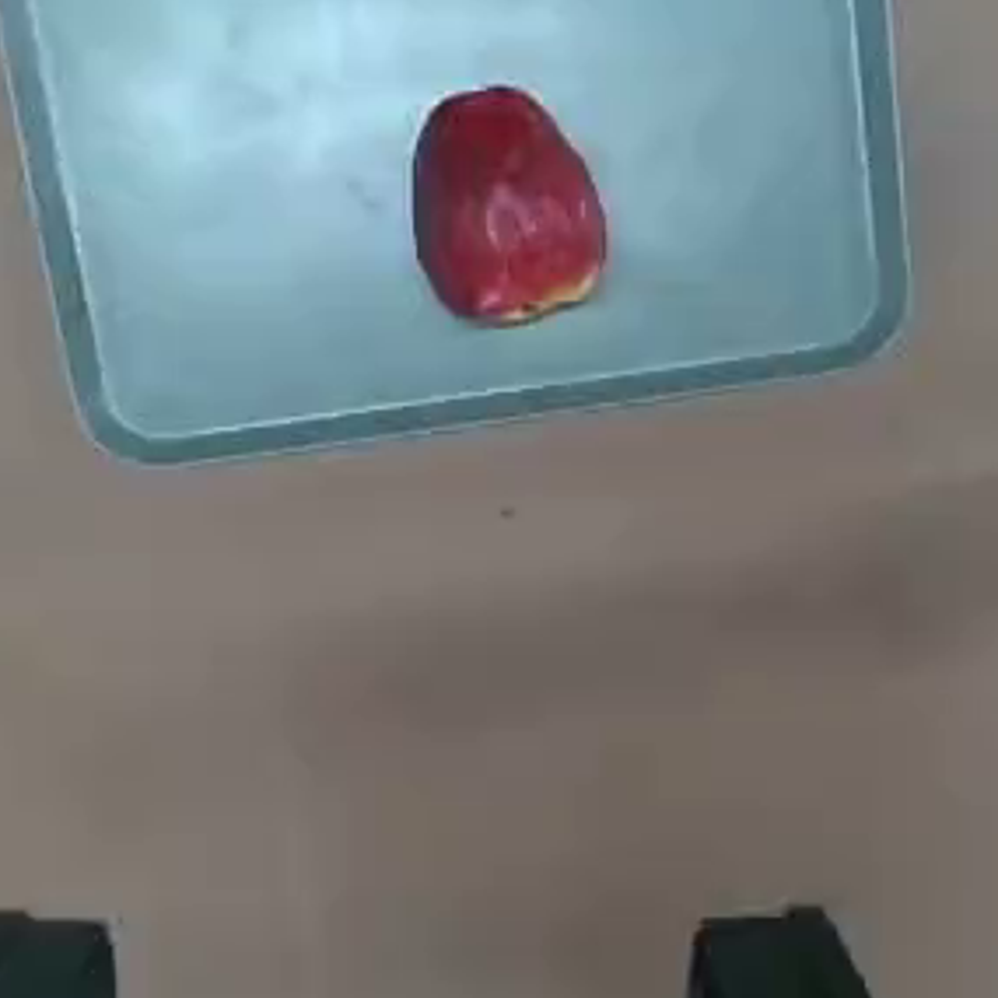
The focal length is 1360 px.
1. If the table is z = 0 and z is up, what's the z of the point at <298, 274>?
0 mm
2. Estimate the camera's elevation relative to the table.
572 mm
